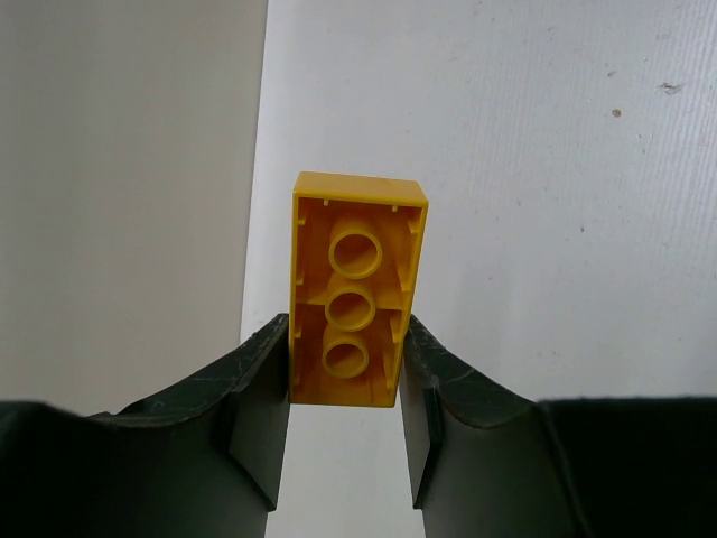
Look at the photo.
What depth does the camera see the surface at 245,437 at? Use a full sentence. The depth of the surface at 245,437 is 83 mm.
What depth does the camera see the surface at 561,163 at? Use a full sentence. The depth of the surface at 561,163 is 283 mm.
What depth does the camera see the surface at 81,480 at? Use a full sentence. The depth of the surface at 81,480 is 41 mm.
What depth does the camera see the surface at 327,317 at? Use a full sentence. The depth of the surface at 327,317 is 112 mm.
